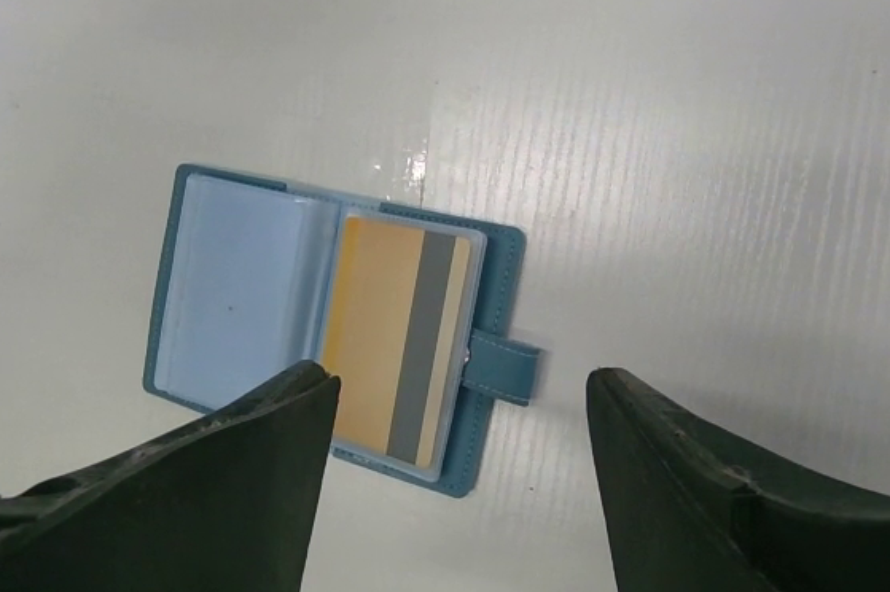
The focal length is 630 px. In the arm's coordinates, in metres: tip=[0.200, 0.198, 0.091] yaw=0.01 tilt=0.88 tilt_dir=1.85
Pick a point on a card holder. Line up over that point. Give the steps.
Card holder: pixel (238, 292)
Spot straight below the gripper: (529, 344)
Offset right in the image ≈ -0.121 m
Offset up in the image ≈ 0.017 m
Image right, in the arm's axes = (cos(yaw), sin(yaw)) = (cos(0.01), sin(0.01)) = (1.000, 0.010)
Image up, in the arm's axes = (-sin(yaw), cos(yaw)) = (-0.010, 1.000)
Move = offset right × image right + offset up × image up = -0.121 × (1.000, 0.010) + 0.017 × (-0.010, 1.000) = (-0.121, 0.016) m
Goal = tip + move = (0.200, 0.198) + (-0.121, 0.016) = (0.079, 0.214) m
Length of the move = √((-0.121)² + 0.016²) = 0.122 m
Lined up already (within 0.02 m)? 0.122 ≥ 0.02, so no
